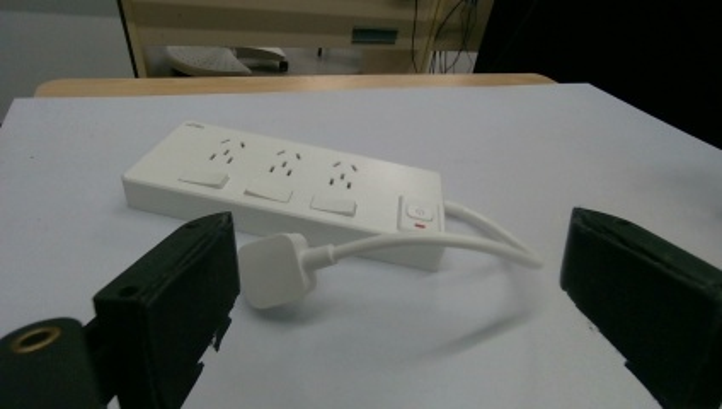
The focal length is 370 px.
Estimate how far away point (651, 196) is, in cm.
37.9
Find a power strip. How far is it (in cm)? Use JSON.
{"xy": [329, 195], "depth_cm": 25.4}
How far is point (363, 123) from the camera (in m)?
0.40
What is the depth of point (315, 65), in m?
2.18
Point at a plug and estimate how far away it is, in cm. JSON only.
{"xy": [276, 280], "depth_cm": 19.1}
